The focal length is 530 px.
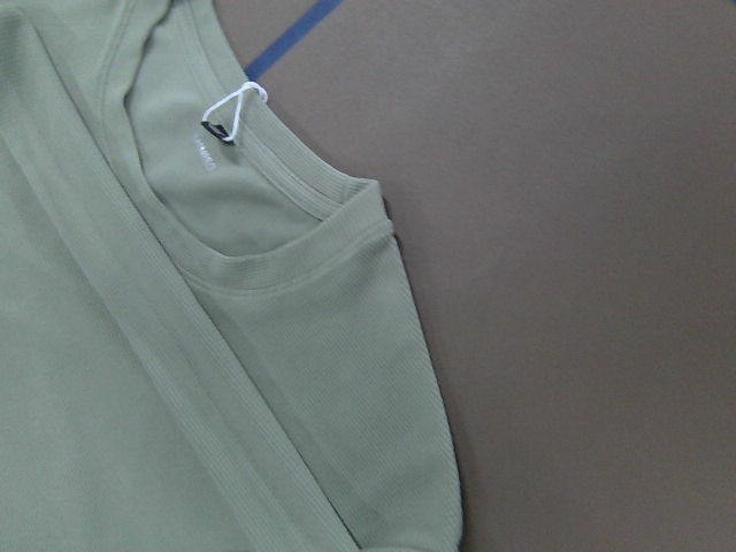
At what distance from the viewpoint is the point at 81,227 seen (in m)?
0.30

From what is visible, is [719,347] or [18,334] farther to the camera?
[18,334]

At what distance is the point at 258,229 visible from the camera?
277 mm

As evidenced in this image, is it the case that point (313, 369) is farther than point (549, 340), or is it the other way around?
point (313, 369)

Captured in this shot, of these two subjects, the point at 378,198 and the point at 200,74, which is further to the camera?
the point at 200,74

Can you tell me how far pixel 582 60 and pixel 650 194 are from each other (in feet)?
0.23

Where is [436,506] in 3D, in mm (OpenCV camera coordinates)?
(30, 106, 242)

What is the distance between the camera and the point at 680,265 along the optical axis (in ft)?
0.74

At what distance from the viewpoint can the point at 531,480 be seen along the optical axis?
0.23 metres

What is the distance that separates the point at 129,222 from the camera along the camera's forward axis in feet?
0.96

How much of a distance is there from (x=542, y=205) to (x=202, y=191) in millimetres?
173

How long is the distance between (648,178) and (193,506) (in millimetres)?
270

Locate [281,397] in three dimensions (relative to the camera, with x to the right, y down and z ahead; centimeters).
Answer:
(-4.4, 6.2, 26.7)

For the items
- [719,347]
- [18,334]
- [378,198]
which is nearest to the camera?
[719,347]

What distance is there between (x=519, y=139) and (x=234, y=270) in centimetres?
15.6

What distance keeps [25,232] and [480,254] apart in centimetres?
26.4

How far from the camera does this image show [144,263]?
29.1 centimetres

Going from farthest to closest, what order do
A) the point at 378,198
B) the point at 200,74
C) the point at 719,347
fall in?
the point at 200,74
the point at 378,198
the point at 719,347

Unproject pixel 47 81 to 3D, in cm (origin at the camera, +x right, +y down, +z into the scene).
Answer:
(-19.4, -11.7, 32.0)

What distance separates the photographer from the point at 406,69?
259 mm

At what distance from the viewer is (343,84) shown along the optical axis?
26.5cm

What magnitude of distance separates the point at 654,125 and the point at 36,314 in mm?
339

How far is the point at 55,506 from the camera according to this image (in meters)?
0.30
